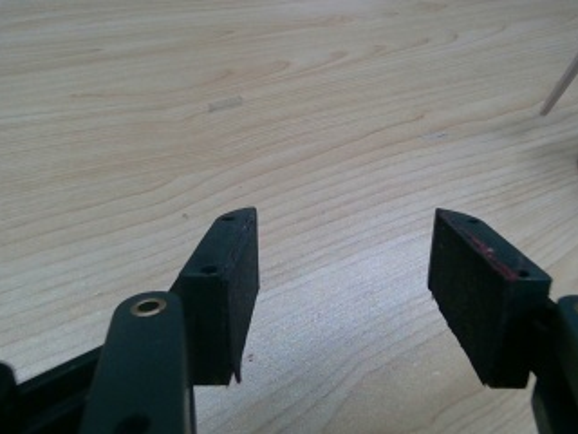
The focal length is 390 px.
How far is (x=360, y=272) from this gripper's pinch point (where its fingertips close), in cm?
5.1

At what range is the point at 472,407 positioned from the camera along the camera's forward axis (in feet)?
0.407

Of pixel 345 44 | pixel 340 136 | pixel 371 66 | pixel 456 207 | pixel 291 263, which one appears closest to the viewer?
pixel 291 263

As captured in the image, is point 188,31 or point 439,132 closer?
point 439,132

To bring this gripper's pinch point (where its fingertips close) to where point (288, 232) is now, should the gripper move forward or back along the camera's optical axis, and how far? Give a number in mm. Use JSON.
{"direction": "forward", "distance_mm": 59}

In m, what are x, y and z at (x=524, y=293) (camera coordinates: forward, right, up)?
(0.067, 0.042, -0.014)

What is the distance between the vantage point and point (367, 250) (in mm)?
167

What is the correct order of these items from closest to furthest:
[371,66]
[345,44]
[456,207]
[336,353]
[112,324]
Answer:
1. [112,324]
2. [336,353]
3. [456,207]
4. [371,66]
5. [345,44]

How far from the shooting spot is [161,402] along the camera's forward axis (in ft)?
0.159

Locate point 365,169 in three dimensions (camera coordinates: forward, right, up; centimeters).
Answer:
(20.5, 4.1, 2.5)

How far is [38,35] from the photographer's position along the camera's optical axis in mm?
286

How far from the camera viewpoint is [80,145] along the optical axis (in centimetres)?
20.5

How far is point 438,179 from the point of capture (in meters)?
0.201

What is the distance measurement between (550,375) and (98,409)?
0.069 metres

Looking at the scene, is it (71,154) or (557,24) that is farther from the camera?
(557,24)

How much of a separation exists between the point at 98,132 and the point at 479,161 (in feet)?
0.683

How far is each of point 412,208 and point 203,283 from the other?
137mm

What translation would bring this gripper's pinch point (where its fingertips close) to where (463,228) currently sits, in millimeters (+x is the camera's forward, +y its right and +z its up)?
(-26, 24, 5)

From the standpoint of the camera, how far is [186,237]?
0.167 metres

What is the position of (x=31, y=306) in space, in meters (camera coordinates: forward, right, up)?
(0.143, -0.091, -0.032)

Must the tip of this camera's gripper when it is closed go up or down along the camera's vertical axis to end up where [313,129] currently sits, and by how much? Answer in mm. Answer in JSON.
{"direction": "up", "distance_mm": 58}

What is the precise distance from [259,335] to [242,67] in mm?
198

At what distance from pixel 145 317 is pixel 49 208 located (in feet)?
0.451

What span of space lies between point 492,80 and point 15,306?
314mm

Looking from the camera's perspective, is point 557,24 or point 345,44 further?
point 557,24

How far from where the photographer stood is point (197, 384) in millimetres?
77

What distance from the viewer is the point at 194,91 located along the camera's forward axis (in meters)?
0.247
